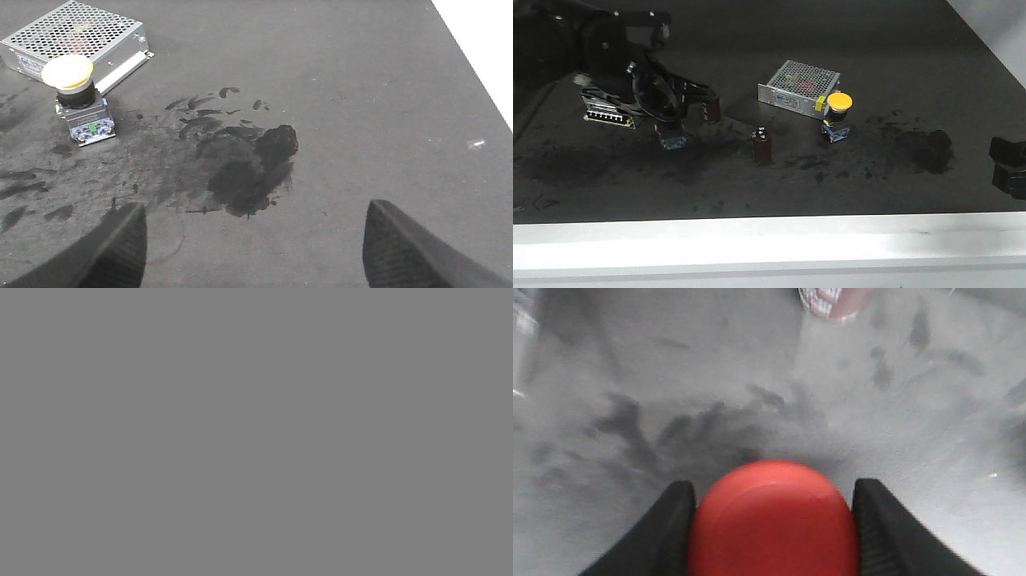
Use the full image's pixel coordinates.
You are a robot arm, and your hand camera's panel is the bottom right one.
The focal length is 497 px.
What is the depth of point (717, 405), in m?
0.21
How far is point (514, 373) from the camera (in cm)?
19.5
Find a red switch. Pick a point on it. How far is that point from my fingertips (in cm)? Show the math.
Where the fingertips would meet: at (776, 515), depth ≈ 12.0 cm
Red switch: at (772, 552), depth ≈ 9.2 cm
Forward = object depth - fingertip depth = 9.2 - 12.0 = -2.8 cm
Right of the fingertips ≈ -0.1 cm
Down from the fingertips ≈ 0.0 cm
Total distance = sqrt(forward^2 + right^2 + down^2) = sqrt((-2.8)^2 + (-0.1)^2 + 0.0^2) = 2.8 cm
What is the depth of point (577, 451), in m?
0.20
